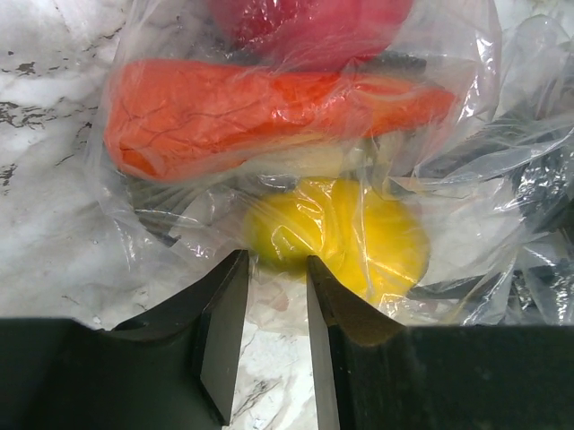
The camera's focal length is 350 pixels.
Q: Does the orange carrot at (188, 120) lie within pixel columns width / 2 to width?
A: no
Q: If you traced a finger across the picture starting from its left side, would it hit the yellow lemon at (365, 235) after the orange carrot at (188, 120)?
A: yes
